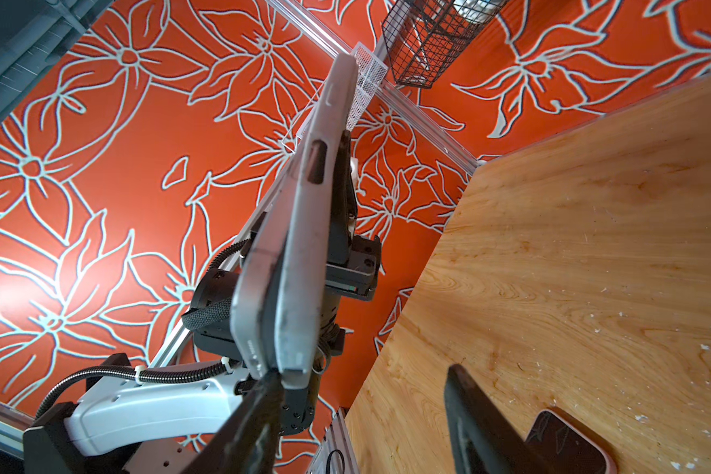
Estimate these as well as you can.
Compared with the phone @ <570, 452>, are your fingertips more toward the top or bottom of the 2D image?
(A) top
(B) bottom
A
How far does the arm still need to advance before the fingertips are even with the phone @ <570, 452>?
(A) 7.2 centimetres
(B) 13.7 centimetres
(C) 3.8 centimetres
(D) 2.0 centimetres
A
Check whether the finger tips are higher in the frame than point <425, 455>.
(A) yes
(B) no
A
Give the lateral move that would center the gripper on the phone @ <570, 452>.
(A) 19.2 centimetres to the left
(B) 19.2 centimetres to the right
B
